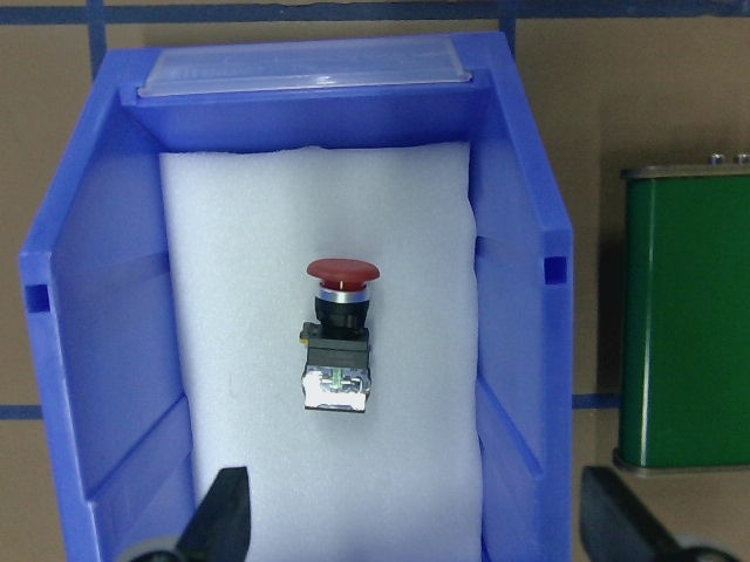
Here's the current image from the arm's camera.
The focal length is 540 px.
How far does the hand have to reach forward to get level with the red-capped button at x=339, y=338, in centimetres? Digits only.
12.6

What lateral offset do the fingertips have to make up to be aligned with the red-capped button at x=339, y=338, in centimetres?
left by 3.4

